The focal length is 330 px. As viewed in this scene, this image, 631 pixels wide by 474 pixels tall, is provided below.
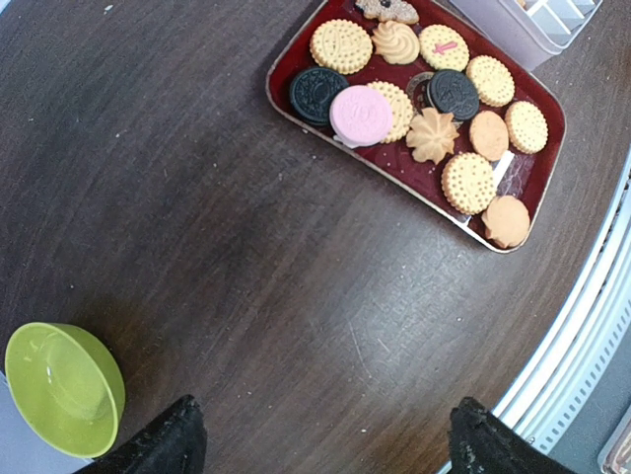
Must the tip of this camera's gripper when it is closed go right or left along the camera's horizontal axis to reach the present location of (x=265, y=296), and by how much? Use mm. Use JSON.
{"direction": "left", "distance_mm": 44}

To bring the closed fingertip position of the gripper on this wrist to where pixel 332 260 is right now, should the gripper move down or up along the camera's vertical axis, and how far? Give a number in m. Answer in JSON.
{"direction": "up", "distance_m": 0.044}

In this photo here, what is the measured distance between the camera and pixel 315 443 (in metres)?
0.247

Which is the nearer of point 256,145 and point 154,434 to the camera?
point 154,434

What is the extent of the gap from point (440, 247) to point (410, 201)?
4.3 cm

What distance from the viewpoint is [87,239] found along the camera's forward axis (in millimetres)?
222

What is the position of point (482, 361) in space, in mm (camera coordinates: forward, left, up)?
(260, -141, -101)

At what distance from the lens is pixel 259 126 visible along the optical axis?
233 millimetres

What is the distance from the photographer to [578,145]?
0.865 feet

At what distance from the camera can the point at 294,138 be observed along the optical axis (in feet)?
0.776

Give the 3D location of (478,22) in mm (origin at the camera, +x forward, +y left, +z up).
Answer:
(239, -145, 210)

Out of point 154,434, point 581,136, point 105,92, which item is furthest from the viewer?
point 581,136

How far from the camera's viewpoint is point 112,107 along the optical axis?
22.0cm

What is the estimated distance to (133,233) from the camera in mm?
227

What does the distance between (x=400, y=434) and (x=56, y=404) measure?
30.5cm

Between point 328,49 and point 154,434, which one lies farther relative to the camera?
point 328,49

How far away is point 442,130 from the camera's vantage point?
0.748 ft

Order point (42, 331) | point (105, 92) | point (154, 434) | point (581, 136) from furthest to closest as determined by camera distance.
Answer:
1. point (581, 136)
2. point (105, 92)
3. point (42, 331)
4. point (154, 434)

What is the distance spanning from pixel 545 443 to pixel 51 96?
620 millimetres

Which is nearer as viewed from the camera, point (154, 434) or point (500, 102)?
point (154, 434)

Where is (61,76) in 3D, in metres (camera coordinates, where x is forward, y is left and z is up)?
(0.211, 0.242, 0.157)

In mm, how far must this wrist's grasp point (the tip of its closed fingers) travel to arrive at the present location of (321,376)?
160

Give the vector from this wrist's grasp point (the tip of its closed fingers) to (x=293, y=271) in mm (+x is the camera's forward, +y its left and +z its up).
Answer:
(147, 23, 36)

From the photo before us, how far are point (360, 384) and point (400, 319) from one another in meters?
0.062

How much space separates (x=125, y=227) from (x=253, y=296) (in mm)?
115

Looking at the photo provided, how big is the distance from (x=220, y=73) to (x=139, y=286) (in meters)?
0.178

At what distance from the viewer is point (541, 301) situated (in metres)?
0.264
